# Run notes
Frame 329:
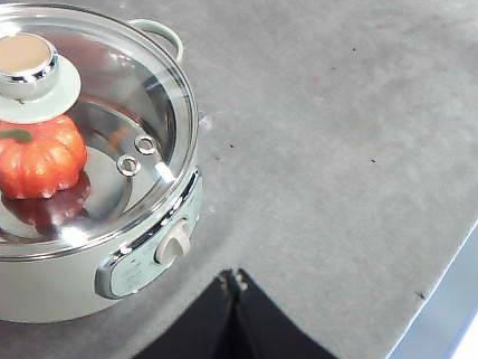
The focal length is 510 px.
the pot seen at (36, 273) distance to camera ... 334 millimeters.
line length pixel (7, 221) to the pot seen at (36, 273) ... 98 millimeters.
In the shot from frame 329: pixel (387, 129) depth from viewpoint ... 612 millimeters.
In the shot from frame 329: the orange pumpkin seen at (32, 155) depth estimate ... 384 millimeters.
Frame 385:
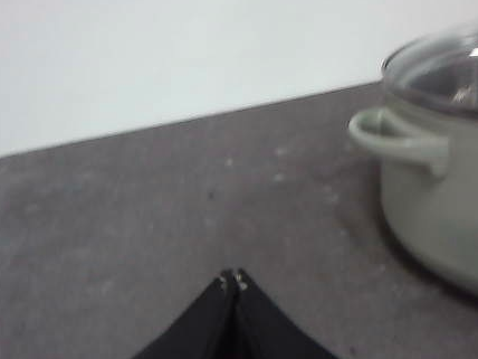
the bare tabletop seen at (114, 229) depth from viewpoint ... 518 millimeters.
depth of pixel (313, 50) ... 805 millimeters.
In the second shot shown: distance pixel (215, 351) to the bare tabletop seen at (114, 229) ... 438 millimeters.
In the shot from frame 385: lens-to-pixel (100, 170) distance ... 675 millimeters.
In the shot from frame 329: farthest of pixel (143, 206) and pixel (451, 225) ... Pixel (451, 225).
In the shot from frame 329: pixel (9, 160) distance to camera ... 382 millimeters.
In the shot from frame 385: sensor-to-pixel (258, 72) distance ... 808 millimeters.
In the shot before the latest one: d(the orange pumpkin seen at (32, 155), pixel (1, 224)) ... 69 millimeters.
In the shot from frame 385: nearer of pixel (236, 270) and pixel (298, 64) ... Pixel (236, 270).
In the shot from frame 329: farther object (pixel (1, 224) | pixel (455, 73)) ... Pixel (455, 73).
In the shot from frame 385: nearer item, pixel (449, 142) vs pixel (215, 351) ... Pixel (215, 351).
